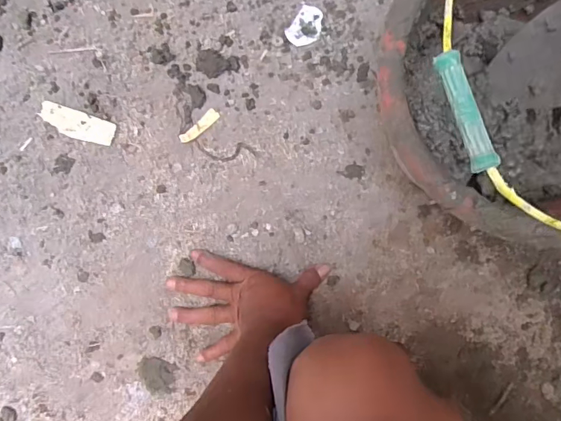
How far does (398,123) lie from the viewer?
398mm

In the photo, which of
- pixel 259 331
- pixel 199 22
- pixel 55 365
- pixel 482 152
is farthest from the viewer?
pixel 199 22

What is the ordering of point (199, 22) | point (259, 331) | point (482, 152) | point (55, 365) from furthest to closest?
point (199, 22) → point (55, 365) → point (259, 331) → point (482, 152)

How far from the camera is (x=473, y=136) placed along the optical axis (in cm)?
29.6

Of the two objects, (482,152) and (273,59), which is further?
(273,59)

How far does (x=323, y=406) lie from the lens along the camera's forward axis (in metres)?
0.324

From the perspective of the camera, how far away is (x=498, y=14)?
1.722ft

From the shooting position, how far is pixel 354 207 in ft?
1.934

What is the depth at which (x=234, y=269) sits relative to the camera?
22.62 inches

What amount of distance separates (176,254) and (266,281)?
0.394 feet

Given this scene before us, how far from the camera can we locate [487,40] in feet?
1.714

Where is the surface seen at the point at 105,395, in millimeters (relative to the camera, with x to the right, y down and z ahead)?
(-210, 222, 563)

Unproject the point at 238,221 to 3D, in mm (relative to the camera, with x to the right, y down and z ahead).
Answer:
(-52, 14, 587)

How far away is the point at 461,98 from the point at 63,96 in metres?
0.505

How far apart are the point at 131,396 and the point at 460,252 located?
0.434 metres

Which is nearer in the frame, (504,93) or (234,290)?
(504,93)

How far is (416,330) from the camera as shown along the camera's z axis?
575 millimetres

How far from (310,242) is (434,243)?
151 millimetres

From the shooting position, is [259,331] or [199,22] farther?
[199,22]

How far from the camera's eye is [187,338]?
0.567 metres

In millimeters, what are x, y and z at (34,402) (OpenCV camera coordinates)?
(-298, 232, 566)

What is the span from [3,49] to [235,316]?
0.462 meters

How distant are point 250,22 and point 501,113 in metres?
0.331
